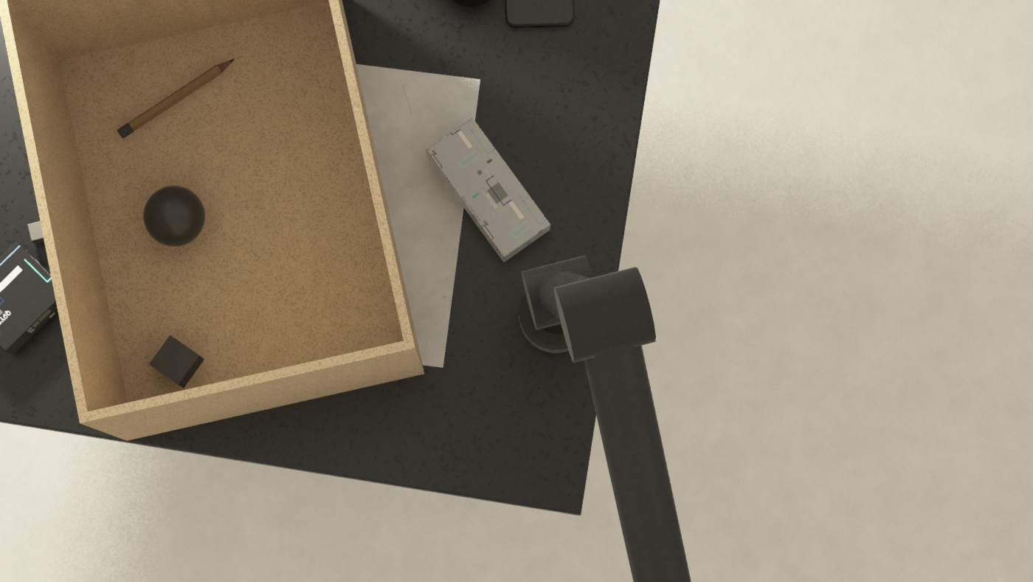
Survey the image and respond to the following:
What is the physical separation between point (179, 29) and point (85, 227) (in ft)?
0.732

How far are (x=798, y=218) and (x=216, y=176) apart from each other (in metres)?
1.049

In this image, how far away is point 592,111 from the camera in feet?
6.547

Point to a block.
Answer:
(176, 361)

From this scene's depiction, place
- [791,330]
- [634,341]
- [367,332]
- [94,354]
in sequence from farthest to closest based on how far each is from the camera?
[791,330], [367,332], [94,354], [634,341]

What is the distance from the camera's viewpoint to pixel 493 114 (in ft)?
6.542

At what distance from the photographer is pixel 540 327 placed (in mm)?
1786

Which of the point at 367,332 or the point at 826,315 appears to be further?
the point at 826,315

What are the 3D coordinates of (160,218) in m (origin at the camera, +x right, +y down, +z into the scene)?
(-0.345, -0.070, 1.914)

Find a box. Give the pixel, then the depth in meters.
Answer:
[23, 298], 1.932 meters

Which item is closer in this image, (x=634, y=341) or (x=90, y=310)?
(x=634, y=341)

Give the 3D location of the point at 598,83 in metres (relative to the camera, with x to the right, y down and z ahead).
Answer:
(0.083, -0.210, 2.000)

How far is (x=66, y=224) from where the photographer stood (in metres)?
1.826

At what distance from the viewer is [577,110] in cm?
199.5

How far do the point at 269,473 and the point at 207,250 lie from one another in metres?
0.793

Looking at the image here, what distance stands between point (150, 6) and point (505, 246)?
0.413 meters

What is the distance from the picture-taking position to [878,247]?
2759 millimetres

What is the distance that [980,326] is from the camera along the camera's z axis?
2744mm

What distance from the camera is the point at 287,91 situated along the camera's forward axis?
1.993 m
